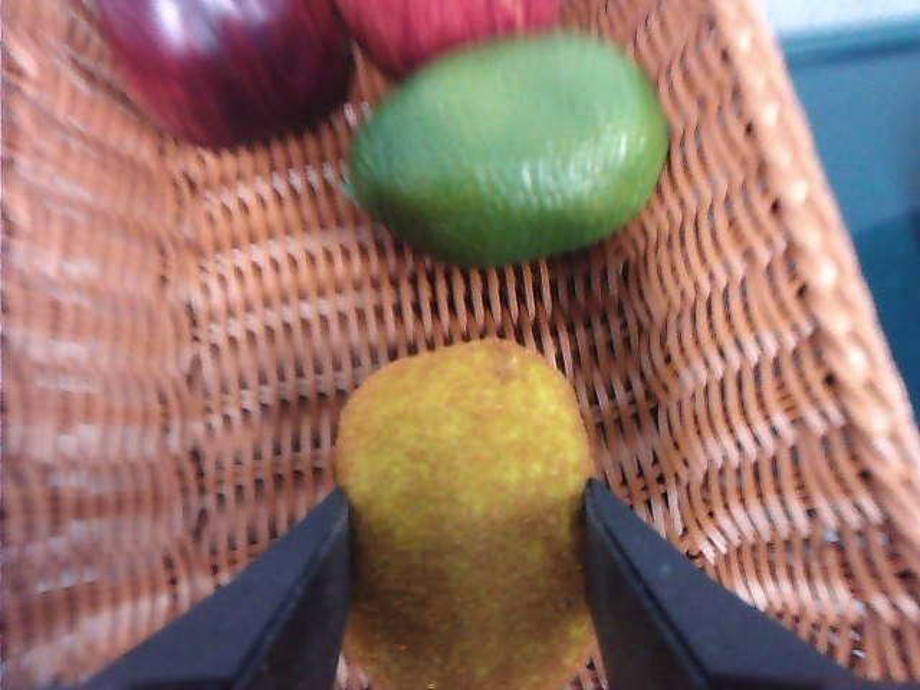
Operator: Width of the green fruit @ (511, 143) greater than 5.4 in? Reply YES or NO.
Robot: NO.
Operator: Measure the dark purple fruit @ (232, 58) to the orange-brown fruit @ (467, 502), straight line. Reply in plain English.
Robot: roughly 4.9 in
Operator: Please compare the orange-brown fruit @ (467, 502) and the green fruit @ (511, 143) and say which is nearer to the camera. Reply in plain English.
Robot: The orange-brown fruit is in front.
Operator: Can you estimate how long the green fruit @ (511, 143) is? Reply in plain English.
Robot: Looks like 3.3 in.
